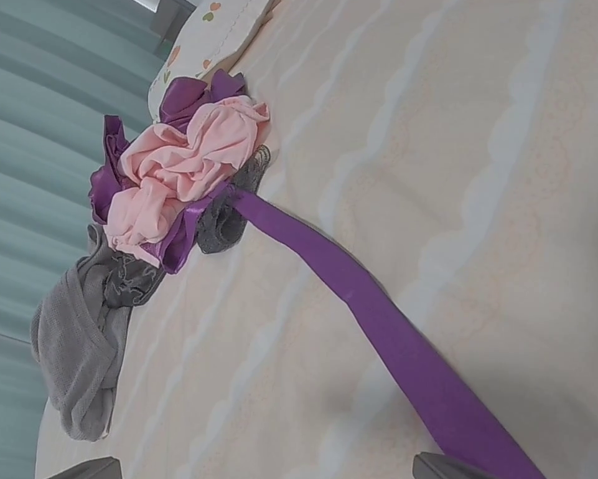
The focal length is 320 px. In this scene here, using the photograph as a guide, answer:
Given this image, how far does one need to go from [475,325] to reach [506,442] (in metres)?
0.037

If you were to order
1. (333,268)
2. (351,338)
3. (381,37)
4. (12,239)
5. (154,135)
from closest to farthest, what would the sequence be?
1. (351,338)
2. (333,268)
3. (381,37)
4. (154,135)
5. (12,239)

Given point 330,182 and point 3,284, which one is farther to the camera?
point 3,284

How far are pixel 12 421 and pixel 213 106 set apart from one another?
222.5cm

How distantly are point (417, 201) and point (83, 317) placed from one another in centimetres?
42.2

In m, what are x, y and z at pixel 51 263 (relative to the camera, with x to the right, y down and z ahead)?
(-1.154, 0.068, 1.261)

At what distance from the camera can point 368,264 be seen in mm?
142

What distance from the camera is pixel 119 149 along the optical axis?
12.87 inches

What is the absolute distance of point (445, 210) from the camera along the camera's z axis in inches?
4.88

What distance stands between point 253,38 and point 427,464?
65.2 centimetres

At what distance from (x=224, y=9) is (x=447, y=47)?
523mm

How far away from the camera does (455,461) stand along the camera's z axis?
0.239 ft

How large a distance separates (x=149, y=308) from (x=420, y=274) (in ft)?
1.068

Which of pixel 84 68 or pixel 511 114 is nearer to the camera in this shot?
pixel 511 114

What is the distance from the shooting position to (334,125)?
20.8 centimetres

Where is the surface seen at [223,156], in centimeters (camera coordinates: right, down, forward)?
(-6.5, -7.5, 28.4)

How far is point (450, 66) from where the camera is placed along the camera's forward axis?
15.5cm

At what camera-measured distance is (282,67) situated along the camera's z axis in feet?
1.098

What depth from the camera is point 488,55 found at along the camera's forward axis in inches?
5.44

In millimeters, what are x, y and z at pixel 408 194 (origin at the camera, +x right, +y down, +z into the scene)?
(48, -20, 142)

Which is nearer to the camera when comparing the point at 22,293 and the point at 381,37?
the point at 381,37

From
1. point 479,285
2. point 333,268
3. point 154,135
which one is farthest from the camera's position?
point 154,135

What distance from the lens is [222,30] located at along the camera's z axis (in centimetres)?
52.5
